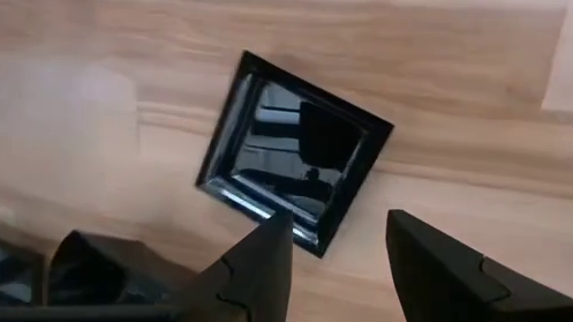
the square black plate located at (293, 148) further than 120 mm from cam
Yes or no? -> Yes.
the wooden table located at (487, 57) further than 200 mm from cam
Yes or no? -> No.
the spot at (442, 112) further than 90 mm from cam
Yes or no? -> Yes.
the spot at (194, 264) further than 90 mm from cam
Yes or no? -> Yes.
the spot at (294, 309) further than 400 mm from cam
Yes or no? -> No.
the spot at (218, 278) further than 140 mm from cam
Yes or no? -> No.
